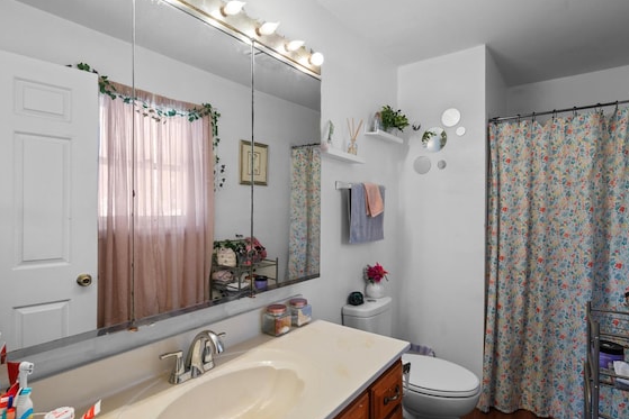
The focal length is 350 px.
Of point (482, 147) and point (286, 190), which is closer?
point (286, 190)

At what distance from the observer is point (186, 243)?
1198 mm

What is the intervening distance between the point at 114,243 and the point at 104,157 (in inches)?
9.5

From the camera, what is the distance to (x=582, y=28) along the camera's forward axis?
2.06 metres

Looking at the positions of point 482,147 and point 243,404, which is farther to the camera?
point 482,147

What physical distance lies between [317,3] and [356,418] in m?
1.94

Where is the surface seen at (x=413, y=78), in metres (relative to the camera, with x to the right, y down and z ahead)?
(0.75, -1.00, 2.60)

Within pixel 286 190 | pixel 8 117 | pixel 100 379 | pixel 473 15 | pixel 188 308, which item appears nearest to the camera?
pixel 8 117

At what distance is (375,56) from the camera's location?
2.38m

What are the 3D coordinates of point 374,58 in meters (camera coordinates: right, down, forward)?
(0.41, -1.03, 2.36)

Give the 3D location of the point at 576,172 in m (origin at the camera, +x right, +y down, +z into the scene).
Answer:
(1.65, -0.23, 2.11)

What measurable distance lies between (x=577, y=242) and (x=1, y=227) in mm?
2714

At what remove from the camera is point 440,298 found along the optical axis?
8.05 feet

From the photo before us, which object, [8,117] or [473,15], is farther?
[473,15]

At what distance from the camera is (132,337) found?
1.09 m

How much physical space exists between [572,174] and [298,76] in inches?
71.6

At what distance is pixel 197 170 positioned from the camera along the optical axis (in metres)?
1.23

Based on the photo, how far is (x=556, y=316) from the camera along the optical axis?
2.19 m

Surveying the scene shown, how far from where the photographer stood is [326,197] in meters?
1.91

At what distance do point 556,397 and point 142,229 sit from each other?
8.62ft

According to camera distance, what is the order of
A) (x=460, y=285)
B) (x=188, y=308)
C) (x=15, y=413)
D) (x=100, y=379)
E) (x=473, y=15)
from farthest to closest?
(x=460, y=285) > (x=473, y=15) > (x=188, y=308) > (x=100, y=379) > (x=15, y=413)

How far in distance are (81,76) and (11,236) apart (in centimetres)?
44

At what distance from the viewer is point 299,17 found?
1.75m
